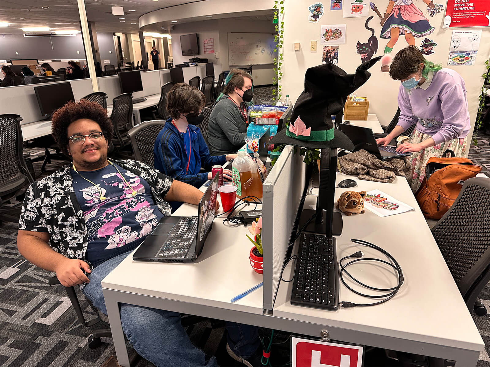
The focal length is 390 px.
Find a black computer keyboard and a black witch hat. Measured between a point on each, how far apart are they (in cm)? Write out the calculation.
Black computer keyboard: pixel (316, 273), depth ≈ 139.6 cm
Black witch hat: pixel (322, 107), depth ≈ 143.0 cm
Offset in the image plane ≈ 59.8 cm
Depth offset = 143.0 - 139.6 = 3.4 cm
Total distance = √(offset in the image plane² + depth offset²) = √(59.8² + 3.4²) = 59.9 cm
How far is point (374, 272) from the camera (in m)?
1.435
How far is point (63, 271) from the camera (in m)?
1.574
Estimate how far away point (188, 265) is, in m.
1.493
